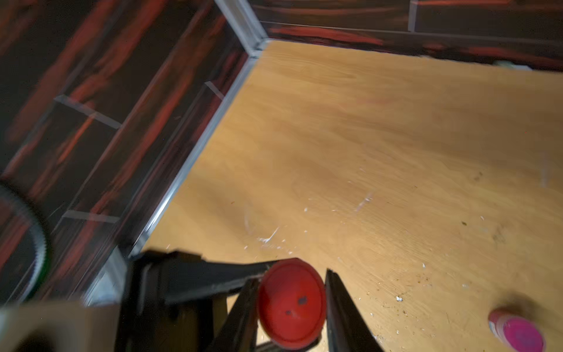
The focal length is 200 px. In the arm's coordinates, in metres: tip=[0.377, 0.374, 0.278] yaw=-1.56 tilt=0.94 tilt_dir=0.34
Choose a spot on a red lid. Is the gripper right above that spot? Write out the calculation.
Red lid: pixel (289, 307)
Going straight down, the gripper lands at: (286, 286)
Gap right in the picture ≈ 0.005 m
Gap up in the picture ≈ -0.007 m
Picture right, in the arm's axes = (cos(yaw), sin(yaw)) = (cos(-1.56), sin(-1.56)) = (0.011, -1.000)
Picture up, in the arm's axes = (-sin(yaw), cos(yaw)) = (1.000, 0.011)
Move = gap right · picture right + gap up · picture up = 0.005 · (0.011, -1.000) + (-0.007) · (1.000, 0.011) = (-0.007, -0.005) m
Goal = tip + move = (0.377, 0.374) + (-0.007, -0.005) = (0.370, 0.369) m
Length of the move = √((-0.007)² + (-0.005)²) = 0.009 m
Lined up (within 0.02 m)? 0.009 < 0.02, so yes
